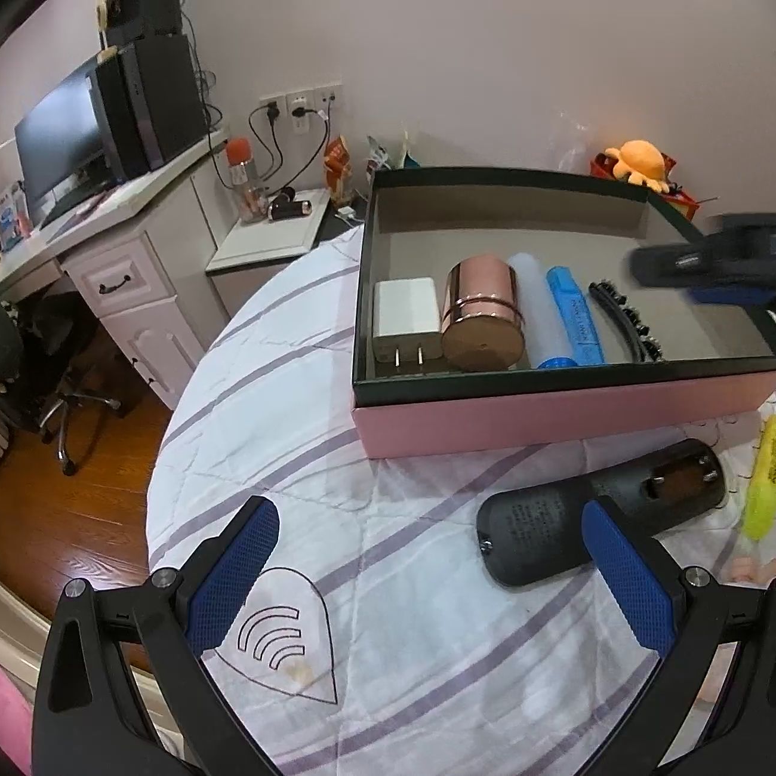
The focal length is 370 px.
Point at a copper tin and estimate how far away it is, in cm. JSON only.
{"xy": [483, 320], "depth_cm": 17.8}
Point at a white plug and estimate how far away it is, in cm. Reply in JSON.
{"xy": [405, 320], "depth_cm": 20.4}
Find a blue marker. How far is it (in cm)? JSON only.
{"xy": [575, 325], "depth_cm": 21.5}
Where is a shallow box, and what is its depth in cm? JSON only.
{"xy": [567, 411], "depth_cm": 16.3}
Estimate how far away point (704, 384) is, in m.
0.16
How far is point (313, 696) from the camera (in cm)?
11.0
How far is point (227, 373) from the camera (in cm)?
21.4
